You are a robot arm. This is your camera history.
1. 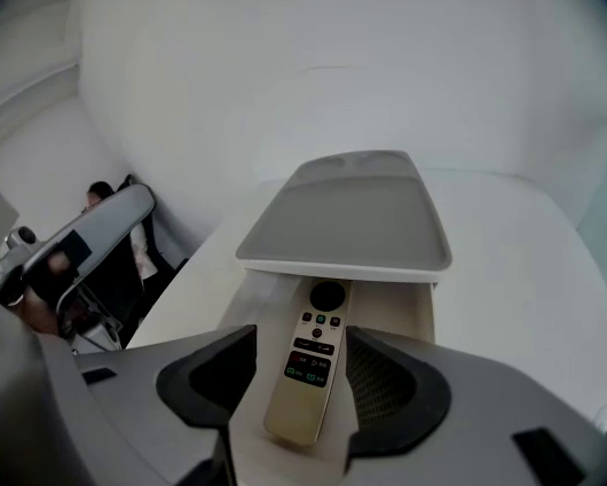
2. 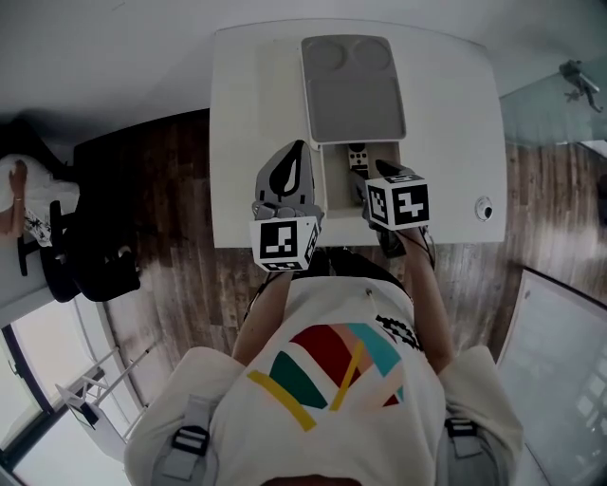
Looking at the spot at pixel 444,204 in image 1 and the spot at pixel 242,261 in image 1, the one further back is the spot at pixel 444,204 in image 1.
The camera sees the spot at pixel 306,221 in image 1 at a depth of 7.2 in.
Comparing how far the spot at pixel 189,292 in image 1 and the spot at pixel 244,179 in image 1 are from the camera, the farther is the spot at pixel 244,179 in image 1.
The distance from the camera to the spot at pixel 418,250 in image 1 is 4.7 in.
